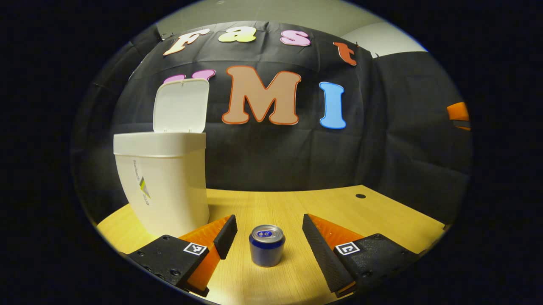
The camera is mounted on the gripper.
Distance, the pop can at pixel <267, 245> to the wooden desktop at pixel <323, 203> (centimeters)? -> about 40.0 centimeters
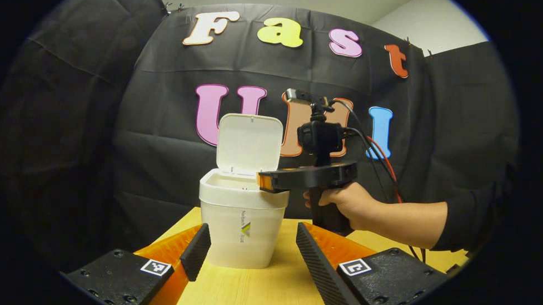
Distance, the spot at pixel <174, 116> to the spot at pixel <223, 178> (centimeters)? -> about 42.5 centimeters
